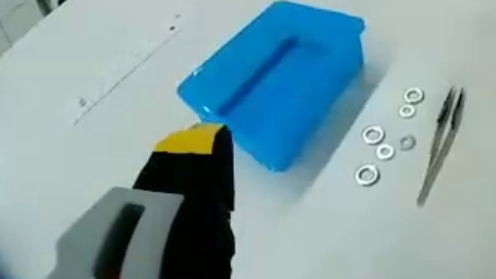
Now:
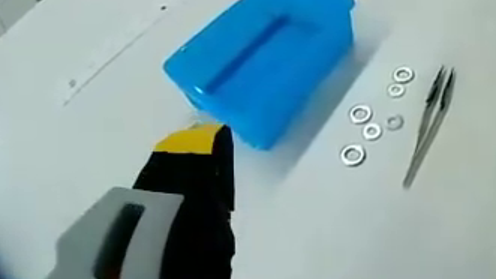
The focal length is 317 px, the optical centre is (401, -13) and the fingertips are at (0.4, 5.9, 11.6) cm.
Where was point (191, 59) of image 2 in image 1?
[203, 83]
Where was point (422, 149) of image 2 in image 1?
[434, 168]
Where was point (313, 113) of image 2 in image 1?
[327, 135]
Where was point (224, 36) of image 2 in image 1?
[235, 60]
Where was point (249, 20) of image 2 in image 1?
[260, 43]
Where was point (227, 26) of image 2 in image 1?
[238, 49]
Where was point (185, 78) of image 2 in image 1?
[198, 102]
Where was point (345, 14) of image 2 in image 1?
[355, 37]
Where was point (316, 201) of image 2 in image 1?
[332, 220]
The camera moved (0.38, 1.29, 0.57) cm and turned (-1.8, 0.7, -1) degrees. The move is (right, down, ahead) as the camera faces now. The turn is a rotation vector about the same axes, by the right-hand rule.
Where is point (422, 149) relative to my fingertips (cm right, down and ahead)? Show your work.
Match in image 1: (434, 168)
Lens distortion: too large to triangulate
Depth by eye ≈ 21.8 cm
Right of the camera ≈ 1.5 cm
Down from the camera ≈ 12.3 cm
From the fingertips = (right, down, depth) - fingertips = (1.5, 12.3, 21.8) - (0.4, 5.9, 11.6) = (1.1, 6.4, 10.2) cm
Between the fingers? no
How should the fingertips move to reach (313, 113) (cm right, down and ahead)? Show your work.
Match in image 1: (327, 135)
Lens distortion: too large to triangulate
Depth by eye ≈ 24.9 cm
Right of the camera ≈ -7.5 cm
Down from the camera ≈ 10.8 cm
From the fingertips = (right, down, depth) - fingertips = (-7.5, 10.8, 24.9) - (0.4, 5.9, 11.6) = (-7.9, 4.9, 13.3) cm
Between the fingers? no
